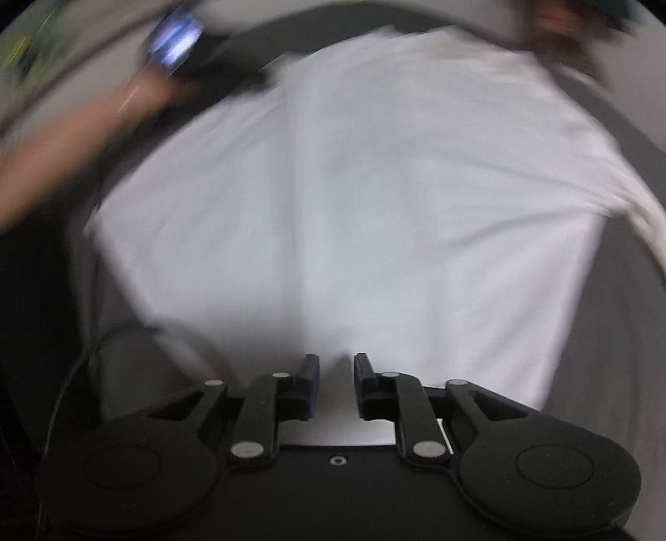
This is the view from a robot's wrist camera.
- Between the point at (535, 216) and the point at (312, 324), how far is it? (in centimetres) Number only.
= 21.9
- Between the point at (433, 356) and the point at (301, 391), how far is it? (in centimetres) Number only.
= 12.1
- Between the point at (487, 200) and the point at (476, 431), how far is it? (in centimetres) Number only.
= 23.3
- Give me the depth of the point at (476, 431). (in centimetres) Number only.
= 6.4
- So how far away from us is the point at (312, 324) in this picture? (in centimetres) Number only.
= 20.4
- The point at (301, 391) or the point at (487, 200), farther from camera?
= point at (487, 200)
